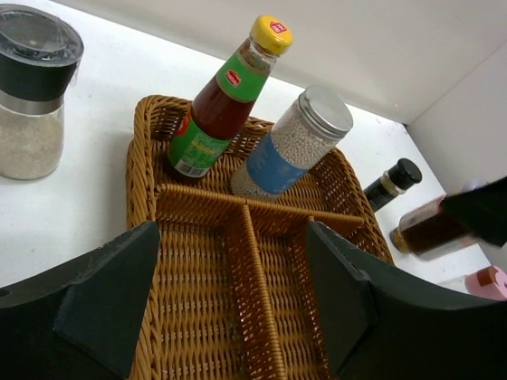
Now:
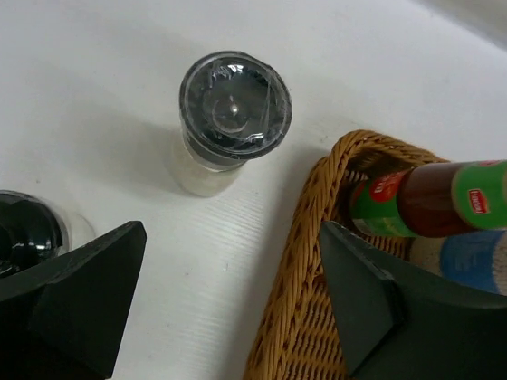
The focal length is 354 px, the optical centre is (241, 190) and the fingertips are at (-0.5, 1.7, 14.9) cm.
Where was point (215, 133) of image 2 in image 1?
[19, 46]
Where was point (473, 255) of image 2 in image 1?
[263, 149]
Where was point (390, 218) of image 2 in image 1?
[195, 138]
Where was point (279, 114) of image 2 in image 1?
[72, 39]
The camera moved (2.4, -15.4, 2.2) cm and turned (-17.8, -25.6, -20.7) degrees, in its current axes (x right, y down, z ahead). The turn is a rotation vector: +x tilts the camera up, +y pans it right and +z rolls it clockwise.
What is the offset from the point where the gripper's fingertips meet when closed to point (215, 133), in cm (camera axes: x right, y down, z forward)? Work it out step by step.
In image 1: (19, 46)
Lens distortion: small
Corrected for the turn = (19, 46) rotated by (17.8, 25.6, 20.7) degrees = (261, -123)
Shift in y = -123 - 133 = -256 px
Pixels from centre = -123 - 190 = -313 px
Depth = (focal length * move down - pixels from centre * move ahead) / shift = (354 * (-15.4) - (-313) * 2.2) / (-256) = (-5451.6 - (-688.6)) / (-256) = -4763 / (-256) = 18.6 cm
Right of the camera = (x - centre x) * depth / focal length = (215 - 241) * 18.6 / 354 = -1.4 cm
Down from the camera = (y - centre y) * depth / focal length = (133 - 190) * 18.6 / 354 = -3.0 cm
From the fingertips = (right, down, depth) - fingertips = (-1.4, -3.0, 18.6) - (-0.5, 1.7, 14.9) = (-0.9, -4.7, 3.7) cm
Would the fingertips close on that exact spot? no
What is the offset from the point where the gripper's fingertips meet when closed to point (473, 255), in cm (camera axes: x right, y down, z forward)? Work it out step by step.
In image 1: (263, 149)
Lens distortion: small
Corrected for the turn = (263, 149) rotated by (17.8, 25.6, 20.7) degrees = (488, 61)
Shift in y = 61 - 255 = -194 px
Pixels from centre = 61 - 190 = -129 px
Depth = (focal length * move down - pixels from centre * move ahead) / shift = (354 * (-15.4) - (-129) * 2.2) / (-194) = (-5451.6 - (-283.8)) / (-194) = -5167.8 / (-194) = 26.6 cm
Right of the camera: about 17.6 cm
Down from the camera: about 5.0 cm
From the fingertips = (right, down, depth) - fingertips = (17.6, 5.0, 26.6) - (-0.5, 1.7, 14.9) = (18.1, 3.3, 11.7) cm
Would the fingertips close on that exact spot? no
